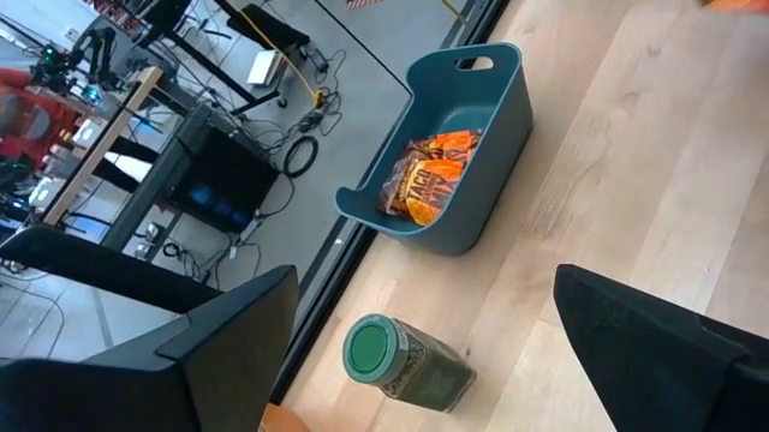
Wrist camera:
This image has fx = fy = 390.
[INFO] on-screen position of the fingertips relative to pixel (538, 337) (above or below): above
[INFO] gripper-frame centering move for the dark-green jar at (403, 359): left 1 mm / down 113 mm
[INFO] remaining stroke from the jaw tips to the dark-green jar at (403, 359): 106 mm
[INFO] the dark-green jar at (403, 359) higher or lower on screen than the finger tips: lower
